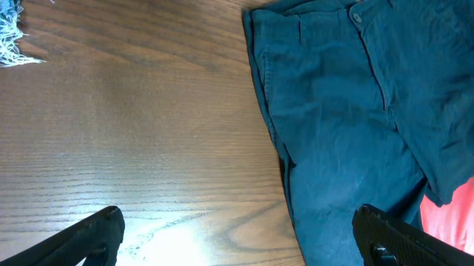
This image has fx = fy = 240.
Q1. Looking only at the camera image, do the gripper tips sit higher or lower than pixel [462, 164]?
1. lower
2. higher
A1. 1. lower

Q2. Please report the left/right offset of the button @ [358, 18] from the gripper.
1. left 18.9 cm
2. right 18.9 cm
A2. 2. right 18.9 cm

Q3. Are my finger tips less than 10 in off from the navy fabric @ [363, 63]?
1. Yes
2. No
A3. 2. No

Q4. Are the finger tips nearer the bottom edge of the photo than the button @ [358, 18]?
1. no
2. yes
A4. 2. yes

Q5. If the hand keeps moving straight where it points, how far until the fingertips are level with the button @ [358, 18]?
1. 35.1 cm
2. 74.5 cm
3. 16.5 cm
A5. 1. 35.1 cm

